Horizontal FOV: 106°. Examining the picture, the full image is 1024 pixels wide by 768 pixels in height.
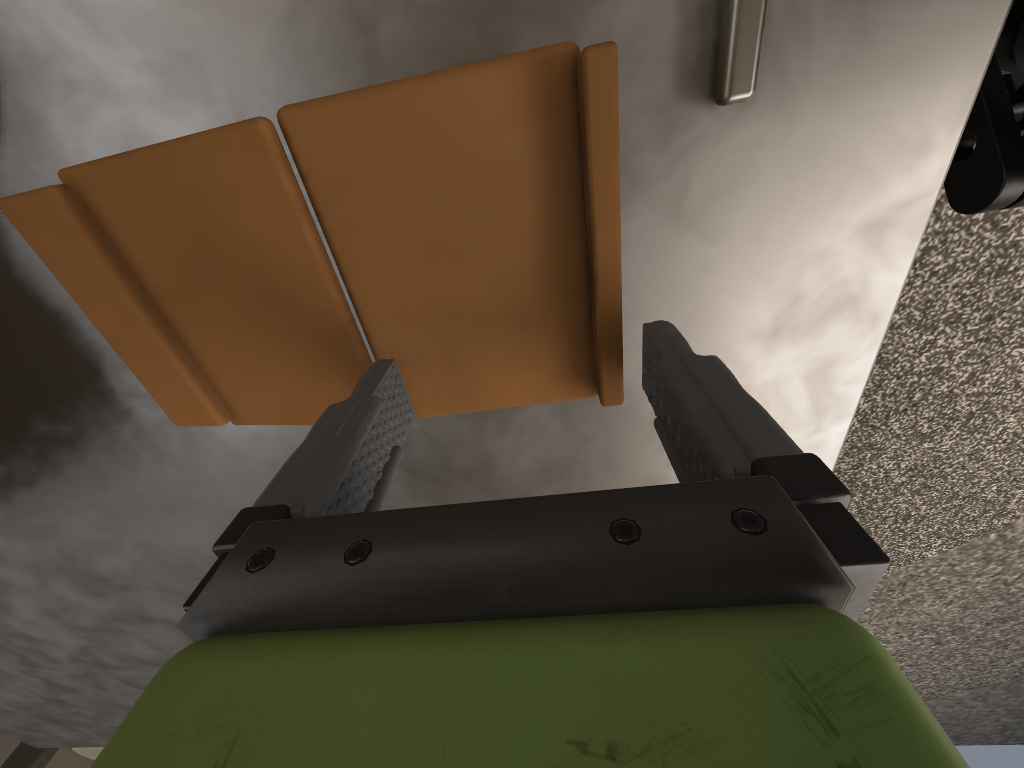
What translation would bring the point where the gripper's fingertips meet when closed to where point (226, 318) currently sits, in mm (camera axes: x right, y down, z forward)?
(-129, -24, 15)

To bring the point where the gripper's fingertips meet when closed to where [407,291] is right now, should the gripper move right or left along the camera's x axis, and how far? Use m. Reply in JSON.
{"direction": "left", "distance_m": 0.045}

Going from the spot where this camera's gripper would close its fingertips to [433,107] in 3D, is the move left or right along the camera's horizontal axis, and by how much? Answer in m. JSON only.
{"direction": "left", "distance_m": 0.028}

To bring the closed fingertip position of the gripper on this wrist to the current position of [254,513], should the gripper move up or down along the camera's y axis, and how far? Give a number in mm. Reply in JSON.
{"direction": "down", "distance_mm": 34}

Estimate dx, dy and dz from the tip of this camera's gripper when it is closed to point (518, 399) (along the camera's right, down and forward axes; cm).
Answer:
(0.0, 1.2, 2.7)

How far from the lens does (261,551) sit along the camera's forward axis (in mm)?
67

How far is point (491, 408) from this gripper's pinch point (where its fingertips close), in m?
0.037

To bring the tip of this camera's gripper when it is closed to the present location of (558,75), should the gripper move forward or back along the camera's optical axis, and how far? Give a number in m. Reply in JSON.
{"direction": "back", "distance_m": 0.037}

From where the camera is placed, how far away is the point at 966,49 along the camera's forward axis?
0.604 ft

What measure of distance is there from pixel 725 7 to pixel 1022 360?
1762 mm

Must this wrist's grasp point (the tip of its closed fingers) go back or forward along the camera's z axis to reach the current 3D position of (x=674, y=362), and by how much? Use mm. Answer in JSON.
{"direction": "back", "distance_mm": 39}

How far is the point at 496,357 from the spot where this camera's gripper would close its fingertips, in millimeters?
20

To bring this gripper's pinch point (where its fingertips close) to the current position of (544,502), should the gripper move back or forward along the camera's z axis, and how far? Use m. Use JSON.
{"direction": "back", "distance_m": 0.088}

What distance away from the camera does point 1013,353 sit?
1.154 metres

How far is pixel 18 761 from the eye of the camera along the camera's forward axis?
1.412 meters

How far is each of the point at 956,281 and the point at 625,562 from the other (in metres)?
1.582

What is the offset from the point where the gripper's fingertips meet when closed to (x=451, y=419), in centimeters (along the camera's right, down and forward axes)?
(-5.3, 3.4, 16.2)

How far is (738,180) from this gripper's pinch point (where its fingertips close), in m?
0.178

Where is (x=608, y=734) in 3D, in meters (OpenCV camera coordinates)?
(0.010, 0.035, 0.039)

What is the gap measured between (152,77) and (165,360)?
15.1cm
